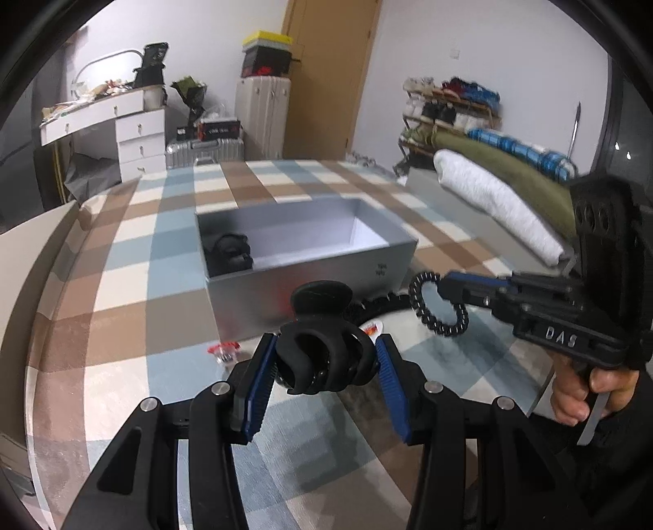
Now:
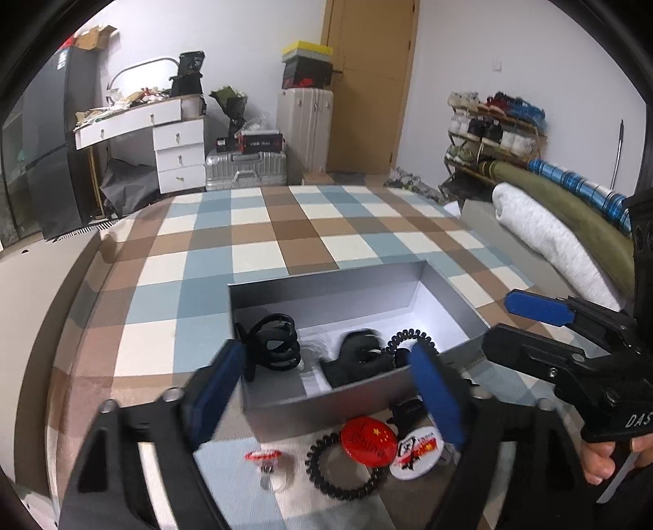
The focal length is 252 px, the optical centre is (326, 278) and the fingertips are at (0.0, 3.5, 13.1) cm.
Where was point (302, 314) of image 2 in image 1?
[256, 242]
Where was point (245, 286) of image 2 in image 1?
[208, 216]
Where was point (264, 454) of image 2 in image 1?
[224, 346]
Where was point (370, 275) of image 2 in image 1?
[312, 209]
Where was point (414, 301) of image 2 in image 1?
[352, 238]
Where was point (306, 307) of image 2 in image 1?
[259, 236]
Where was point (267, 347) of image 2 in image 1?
[224, 253]
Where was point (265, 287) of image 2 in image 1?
[224, 218]
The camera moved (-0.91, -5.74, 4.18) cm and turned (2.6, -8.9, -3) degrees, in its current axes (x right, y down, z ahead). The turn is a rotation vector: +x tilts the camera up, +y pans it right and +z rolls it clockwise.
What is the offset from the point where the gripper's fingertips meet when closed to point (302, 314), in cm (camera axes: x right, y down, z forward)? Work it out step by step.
Same point in image 1: (256, 242)
Lens distortion: small
With the camera's turn undone = (256, 242) rotated by (-2.6, 8.9, 3) degrees = (299, 252)
Parallax in y = 252 - 314 = -62 px
Pixels from centre = 252 - 278 = -26 px
Depth = (focal length * move down - pixels from centre * move ahead) / parallax = (252 * (-5.74) - (-26) * 4.18) / (-62) = (-1446.48 - (-108.68)) / (-62) = -1337.8 / (-62) = 21.6 cm
Right of the camera = (x - centre x) * depth / focal length = (302 - 326) * 21.6 / 252 = -2.1 cm
Down from the camera = (y - centre y) * depth / focal length = (314 - 278) * 21.6 / 252 = 3.1 cm
From the fingertips = (right, down, depth) - fingertips = (-2.1, 3.1, 21.6) - (0.0, 3.5, 13.1) = (-2.1, -0.4, 8.5) cm
If I closed now, would that point be between the fingertips? no
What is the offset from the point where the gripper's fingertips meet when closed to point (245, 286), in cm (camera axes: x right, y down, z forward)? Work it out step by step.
Same point in image 1: (208, 216)
Lens distortion: too large to triangulate
Depth: about 17.6 cm
Right of the camera: about -5.9 cm
Down from the camera: about 0.6 cm
From the fingertips = (right, down, depth) - fingertips = (-5.9, 0.6, 17.6) - (0.0, 3.5, 13.1) = (-5.9, -2.9, 4.5) cm
If I closed now, would that point be between the fingertips? no
